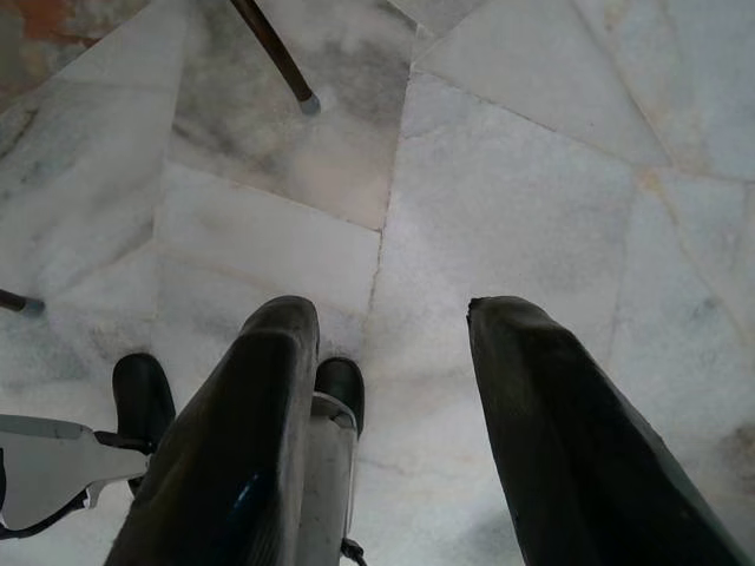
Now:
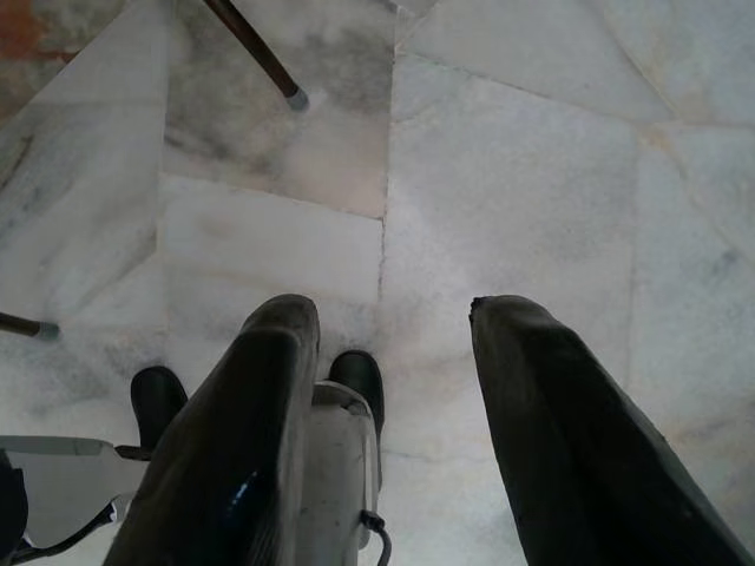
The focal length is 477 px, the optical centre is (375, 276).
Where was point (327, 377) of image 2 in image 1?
[314, 384]
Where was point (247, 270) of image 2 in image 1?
[241, 267]
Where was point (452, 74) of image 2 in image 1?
[464, 98]
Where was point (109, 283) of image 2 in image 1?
[100, 265]
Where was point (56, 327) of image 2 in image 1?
[41, 304]
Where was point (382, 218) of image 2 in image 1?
[381, 231]
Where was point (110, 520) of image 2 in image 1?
[82, 506]
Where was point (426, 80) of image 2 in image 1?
[438, 100]
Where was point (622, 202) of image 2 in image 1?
[614, 240]
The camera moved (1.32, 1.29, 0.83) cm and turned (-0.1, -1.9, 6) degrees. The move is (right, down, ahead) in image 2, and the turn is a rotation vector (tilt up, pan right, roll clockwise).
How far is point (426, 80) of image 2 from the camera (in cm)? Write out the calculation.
Same point in image 1: (438, 100)
Lens distortion: small
Without the rotation = (438, 100) rotated by (0.1, 1.9, -6) degrees = (435, 92)
Shift in y = 92 - 80 = 12 px
Pixels from centre = 92 - 276 = -184 px
Depth = (focal length * move down - pixels from centre * move ahead) / shift = (477 * 1.29 - (-184) * 0.83) / 12 = (615.33 - (-152.72)) / 12 = 768.05 / 12 = 64.0 cm
